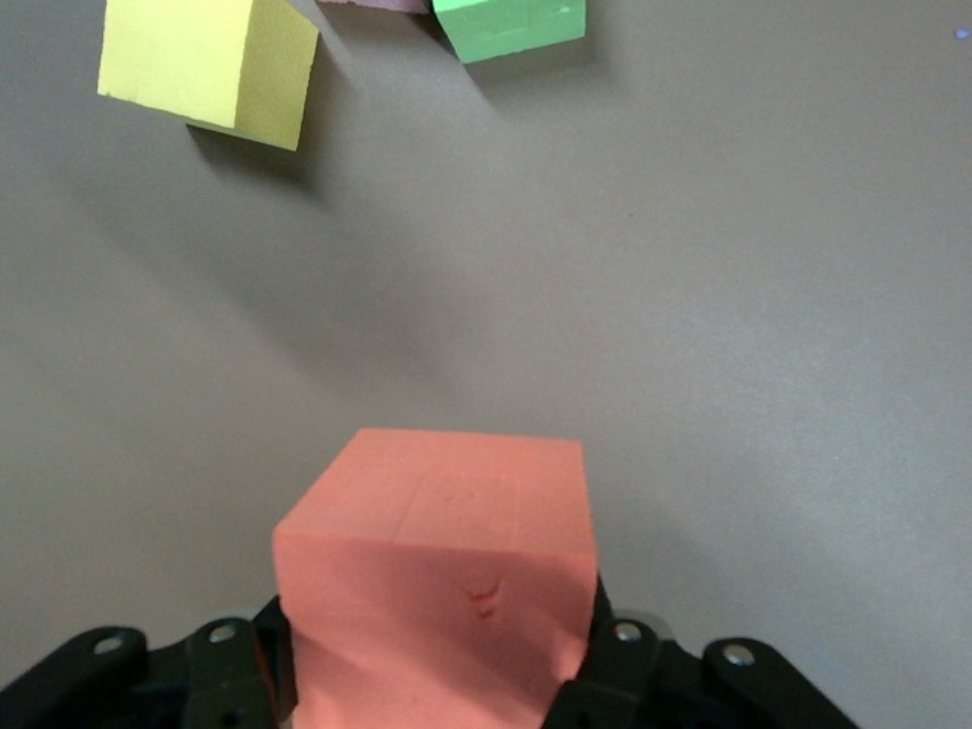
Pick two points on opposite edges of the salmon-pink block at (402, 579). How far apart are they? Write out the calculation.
Real span: about 6.1 cm
Endpoints: (278, 579), (596, 579)
Apparent span = 596 - 278 = 318 px
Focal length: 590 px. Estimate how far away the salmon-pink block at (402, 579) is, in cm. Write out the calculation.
Depth = focal length * real span / apparent span = 590 * 6.1 / 318 = 11.3 cm
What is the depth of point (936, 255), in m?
0.28
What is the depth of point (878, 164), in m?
0.28
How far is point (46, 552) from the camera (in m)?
0.37
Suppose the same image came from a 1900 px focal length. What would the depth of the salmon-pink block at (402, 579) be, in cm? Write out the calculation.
Depth = focal length * real span / apparent span = 1900 * 6.1 / 318 = 36.4 cm
